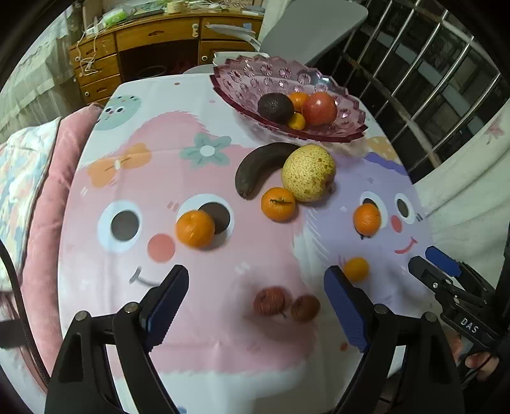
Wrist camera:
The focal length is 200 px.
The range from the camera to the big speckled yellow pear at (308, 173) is 20.7 centimetres.
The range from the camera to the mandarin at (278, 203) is 21.5 centimetres.
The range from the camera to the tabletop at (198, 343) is 16.8 centimetres.
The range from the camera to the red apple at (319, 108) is 26.6 centimetres.
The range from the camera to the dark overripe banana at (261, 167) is 24.1 centimetres.
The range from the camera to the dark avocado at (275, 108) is 25.9 centimetres.
